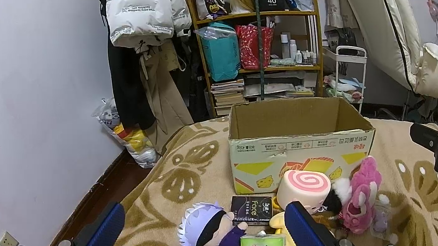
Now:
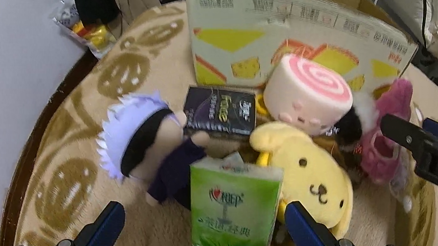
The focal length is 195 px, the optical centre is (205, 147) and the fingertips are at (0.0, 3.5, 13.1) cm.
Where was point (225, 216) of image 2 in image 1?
out of view
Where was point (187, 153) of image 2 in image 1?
[236, 233]
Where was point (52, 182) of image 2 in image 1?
out of view
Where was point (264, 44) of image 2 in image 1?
[273, 167]
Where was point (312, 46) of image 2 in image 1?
[301, 162]
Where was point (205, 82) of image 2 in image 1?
[241, 192]
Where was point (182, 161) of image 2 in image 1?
[234, 237]
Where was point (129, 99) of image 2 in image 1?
[199, 205]
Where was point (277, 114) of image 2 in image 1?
[285, 206]
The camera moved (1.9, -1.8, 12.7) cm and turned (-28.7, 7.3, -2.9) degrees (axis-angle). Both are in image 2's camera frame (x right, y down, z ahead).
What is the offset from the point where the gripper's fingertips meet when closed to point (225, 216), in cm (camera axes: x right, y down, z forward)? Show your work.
Match in image 1: out of view, so can't triangulate
Depth by eye ≈ 10.3 cm
Right of the camera ≈ 1.1 cm
Down from the camera ≈ 3.8 cm
From the fingertips = (right, down, depth) - fingertips = (1.1, 3.8, 10.3) - (0.0, 3.5, 13.1) = (1.1, 0.3, -2.8) cm
Between the fingers? maybe
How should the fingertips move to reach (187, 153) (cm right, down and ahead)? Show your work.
Match in image 1: (236, 233)
Lens distortion: too large to triangulate
Depth by eye ≈ 14.2 cm
Right of the camera = (x - centre x) * depth / focal length = (187 - 205) * 14.2 / 195 = -1.3 cm
Down from the camera = (y - centre y) * depth / focal length = (153 - 147) * 14.2 / 195 = 0.4 cm
From the fingertips = (right, down, depth) - fingertips = (-1.3, 0.4, 14.2) - (0.0, 3.5, 13.1) = (-1.3, -3.1, 1.1) cm
Between the fingers? no
